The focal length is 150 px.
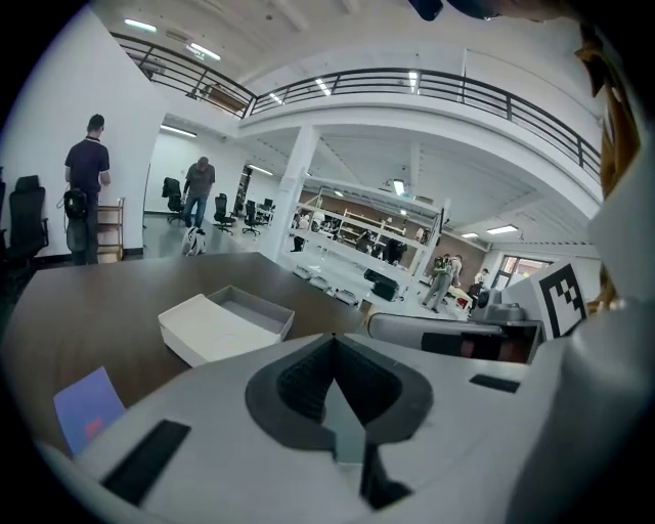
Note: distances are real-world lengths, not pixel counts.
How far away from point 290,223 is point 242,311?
7.264ft

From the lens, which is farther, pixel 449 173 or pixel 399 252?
pixel 399 252

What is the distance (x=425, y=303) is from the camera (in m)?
3.91

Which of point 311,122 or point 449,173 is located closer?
point 311,122

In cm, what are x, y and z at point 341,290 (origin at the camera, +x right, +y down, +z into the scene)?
(20.3, 51.5, 248.5)

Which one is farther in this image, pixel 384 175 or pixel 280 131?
pixel 384 175

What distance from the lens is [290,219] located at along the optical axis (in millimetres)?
2453

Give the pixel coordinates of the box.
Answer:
(210,331)

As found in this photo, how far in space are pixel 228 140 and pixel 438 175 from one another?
232.90 inches

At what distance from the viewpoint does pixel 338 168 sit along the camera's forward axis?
399.9 centimetres

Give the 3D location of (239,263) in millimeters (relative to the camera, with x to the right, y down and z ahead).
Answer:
(-479, 26, 763)

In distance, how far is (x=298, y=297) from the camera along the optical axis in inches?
26.05

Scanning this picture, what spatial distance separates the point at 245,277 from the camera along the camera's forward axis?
0.65 metres

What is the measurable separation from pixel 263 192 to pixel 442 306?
26.328 feet

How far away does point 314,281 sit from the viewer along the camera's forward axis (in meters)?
2.44

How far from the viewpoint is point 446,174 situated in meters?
2.34

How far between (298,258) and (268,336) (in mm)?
2352

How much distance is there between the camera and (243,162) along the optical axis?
14.938 ft
